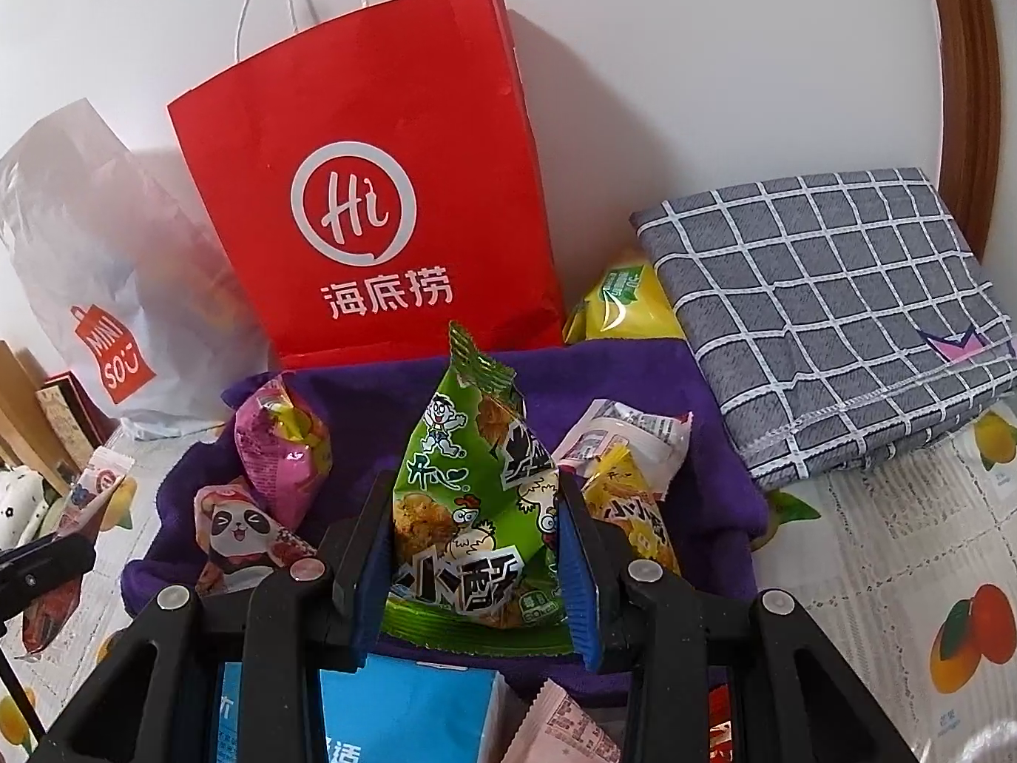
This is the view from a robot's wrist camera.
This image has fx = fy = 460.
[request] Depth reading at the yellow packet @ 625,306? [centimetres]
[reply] 30.3 cm
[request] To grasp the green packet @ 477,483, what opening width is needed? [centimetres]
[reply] 4.0 cm
